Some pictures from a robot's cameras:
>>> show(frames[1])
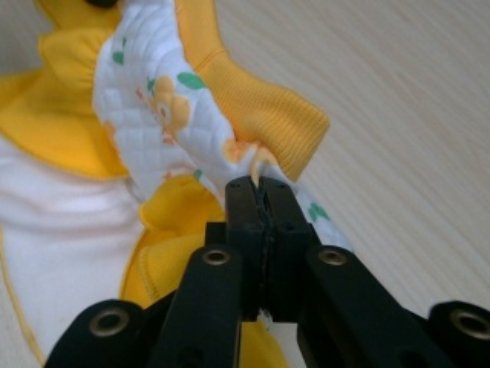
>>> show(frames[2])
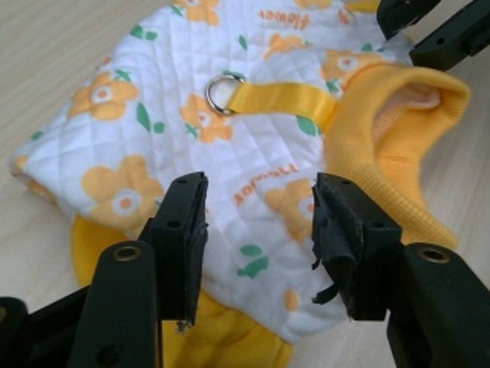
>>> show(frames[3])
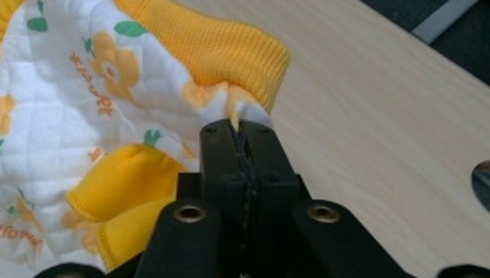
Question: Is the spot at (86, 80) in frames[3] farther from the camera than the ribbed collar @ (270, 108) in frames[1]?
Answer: Yes.

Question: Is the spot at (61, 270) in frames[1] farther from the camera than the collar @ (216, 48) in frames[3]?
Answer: Yes.

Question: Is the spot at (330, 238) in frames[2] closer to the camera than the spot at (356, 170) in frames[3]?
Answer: Yes.

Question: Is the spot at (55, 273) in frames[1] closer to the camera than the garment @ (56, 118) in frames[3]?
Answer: No.

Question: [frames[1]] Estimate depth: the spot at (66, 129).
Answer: 20.1 cm.

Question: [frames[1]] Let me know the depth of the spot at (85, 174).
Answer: 19.0 cm.

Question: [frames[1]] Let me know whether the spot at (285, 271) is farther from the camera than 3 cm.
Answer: Yes.

